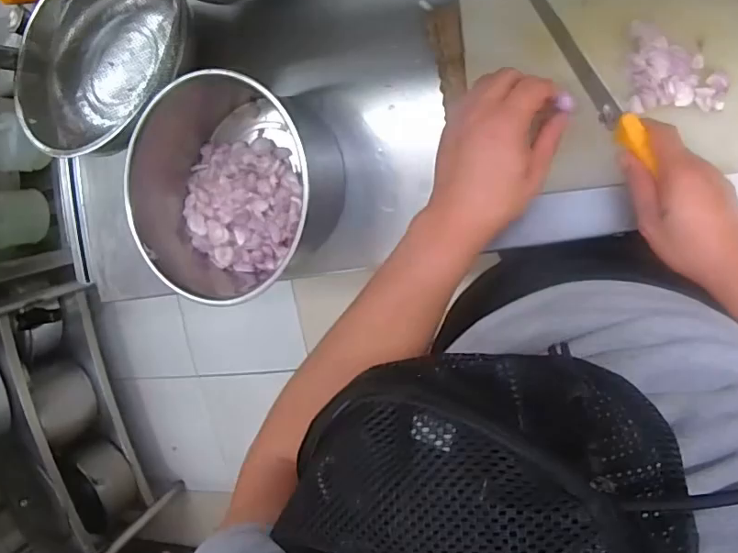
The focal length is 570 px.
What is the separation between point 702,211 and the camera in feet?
1.197

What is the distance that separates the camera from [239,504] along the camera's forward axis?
0.358 m

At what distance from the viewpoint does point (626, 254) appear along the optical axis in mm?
557

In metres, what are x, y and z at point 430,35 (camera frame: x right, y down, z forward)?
(0.050, -0.227, 0.503)

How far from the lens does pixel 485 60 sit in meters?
0.483

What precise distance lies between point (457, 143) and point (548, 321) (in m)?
0.164

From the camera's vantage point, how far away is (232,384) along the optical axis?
1.569 metres

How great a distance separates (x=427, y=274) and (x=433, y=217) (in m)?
0.046

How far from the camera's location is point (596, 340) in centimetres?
32.5

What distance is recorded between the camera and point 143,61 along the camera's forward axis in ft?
1.829

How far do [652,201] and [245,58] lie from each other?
436mm

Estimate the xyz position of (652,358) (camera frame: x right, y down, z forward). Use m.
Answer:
(0.163, 0.051, 0.301)

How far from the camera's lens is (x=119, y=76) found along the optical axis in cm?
55.9

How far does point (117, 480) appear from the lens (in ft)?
4.935

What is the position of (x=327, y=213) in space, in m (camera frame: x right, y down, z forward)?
(-0.043, -0.063, 0.576)

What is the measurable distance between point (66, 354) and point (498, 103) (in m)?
1.572
